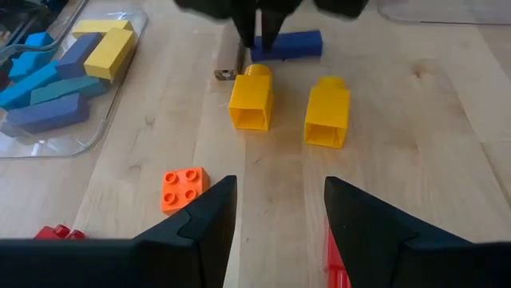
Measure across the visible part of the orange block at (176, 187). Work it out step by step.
Actual size ≈ 3.6 cm
Opposite edges: (161, 197), (205, 172)
Apparent size = √((205 - 161)² + (197 - 172)²) = 51 px
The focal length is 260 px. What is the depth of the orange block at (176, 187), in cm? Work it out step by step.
Distance = focal length × actual size / apparent size = 260 × 3.6 / 51 = 18.4 cm
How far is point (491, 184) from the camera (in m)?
0.186
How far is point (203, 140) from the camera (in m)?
0.237
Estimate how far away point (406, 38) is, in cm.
27.1
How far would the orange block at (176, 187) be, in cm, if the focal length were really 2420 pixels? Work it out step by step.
Distance = focal length × actual size / apparent size = 2420 × 3.6 / 51 = 170.8 cm
